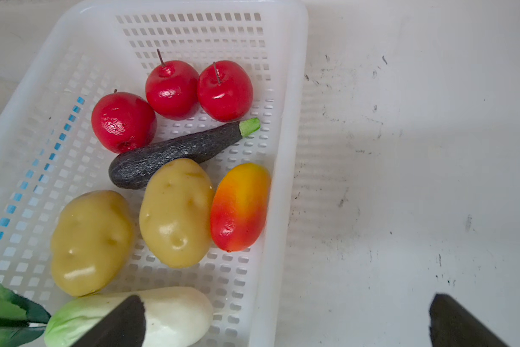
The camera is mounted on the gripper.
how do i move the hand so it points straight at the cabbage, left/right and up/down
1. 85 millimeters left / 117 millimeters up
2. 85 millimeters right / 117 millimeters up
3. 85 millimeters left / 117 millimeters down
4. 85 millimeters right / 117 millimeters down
3
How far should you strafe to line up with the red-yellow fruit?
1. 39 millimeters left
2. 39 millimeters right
1
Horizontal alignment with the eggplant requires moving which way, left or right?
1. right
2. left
2
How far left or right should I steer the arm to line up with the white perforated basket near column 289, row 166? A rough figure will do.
3 millimeters right.
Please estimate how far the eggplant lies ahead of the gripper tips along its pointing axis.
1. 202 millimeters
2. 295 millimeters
1
